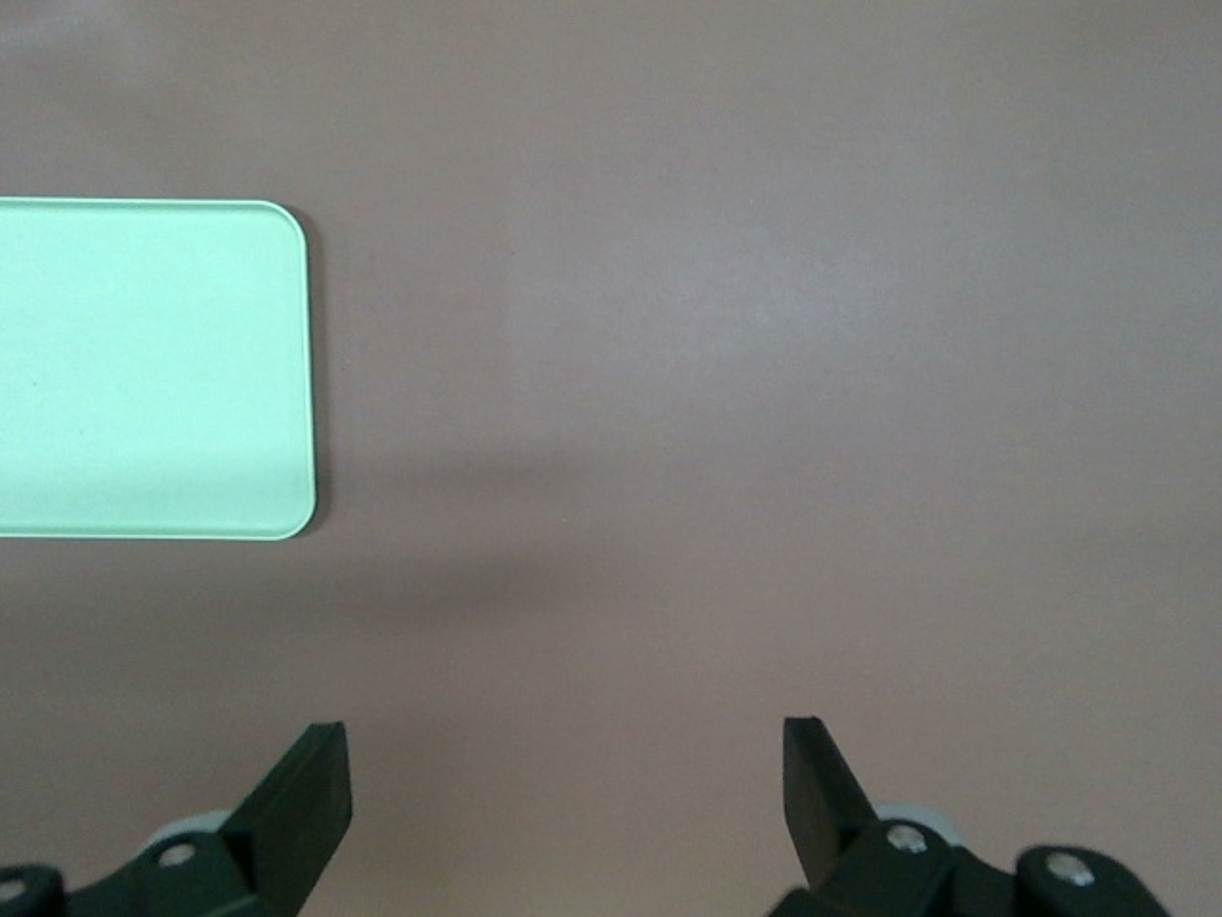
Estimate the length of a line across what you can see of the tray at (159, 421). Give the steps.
Real size: about 26.5 cm
Edge pixels: (157, 201), (157, 535)
Apparent size = 535 - 201 = 334 px
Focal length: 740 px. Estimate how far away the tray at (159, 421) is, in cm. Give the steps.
Distance from the camera = focal length * real size / apparent size = 740 * 26.5 / 334 = 58.7 cm
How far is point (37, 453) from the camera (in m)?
0.59
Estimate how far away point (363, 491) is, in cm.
59.9
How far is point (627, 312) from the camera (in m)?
0.58
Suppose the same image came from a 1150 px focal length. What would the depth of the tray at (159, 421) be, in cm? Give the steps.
Distance from the camera = focal length * real size / apparent size = 1150 * 26.5 / 334 = 91.2 cm
